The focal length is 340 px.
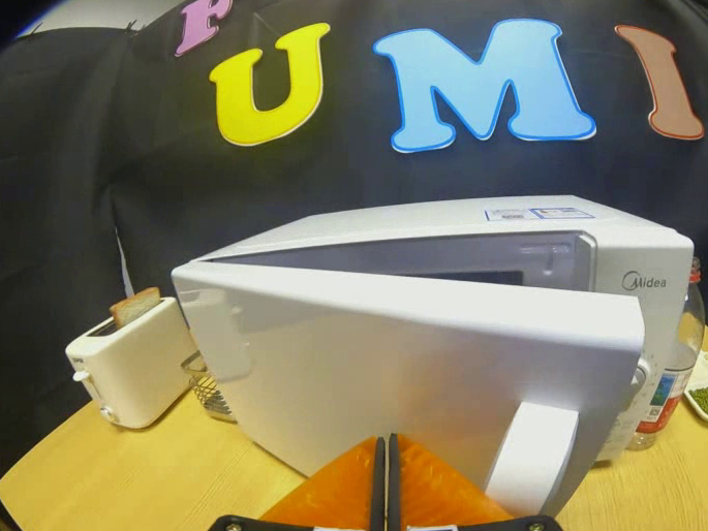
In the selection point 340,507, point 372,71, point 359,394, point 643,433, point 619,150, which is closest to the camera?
point 340,507

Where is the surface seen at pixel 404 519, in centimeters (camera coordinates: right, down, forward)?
(1.2, 8.3, 7.0)

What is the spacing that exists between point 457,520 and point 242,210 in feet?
2.455

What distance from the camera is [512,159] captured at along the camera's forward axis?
49.6cm

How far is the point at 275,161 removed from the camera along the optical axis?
0.667 metres

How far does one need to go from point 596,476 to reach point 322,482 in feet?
0.914

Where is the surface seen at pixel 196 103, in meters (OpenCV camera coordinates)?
(-0.405, -0.480, 0.698)

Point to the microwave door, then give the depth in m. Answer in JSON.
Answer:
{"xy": [381, 365], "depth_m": 0.132}

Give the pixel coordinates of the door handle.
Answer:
[533, 458]

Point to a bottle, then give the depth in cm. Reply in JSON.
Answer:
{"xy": [676, 365], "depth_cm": 16.2}

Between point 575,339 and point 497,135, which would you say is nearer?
point 575,339

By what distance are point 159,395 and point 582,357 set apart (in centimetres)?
56.4

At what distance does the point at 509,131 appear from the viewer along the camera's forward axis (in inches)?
18.98

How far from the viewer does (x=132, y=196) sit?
31.91 inches

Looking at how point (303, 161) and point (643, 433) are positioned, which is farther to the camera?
point (303, 161)

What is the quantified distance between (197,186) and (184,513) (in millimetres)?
752

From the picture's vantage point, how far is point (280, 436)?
249 mm

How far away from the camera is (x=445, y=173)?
0.551m

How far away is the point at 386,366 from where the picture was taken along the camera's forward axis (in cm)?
13.1

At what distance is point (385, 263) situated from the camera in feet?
0.697

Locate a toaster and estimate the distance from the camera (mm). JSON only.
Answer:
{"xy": [132, 365], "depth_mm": 406}
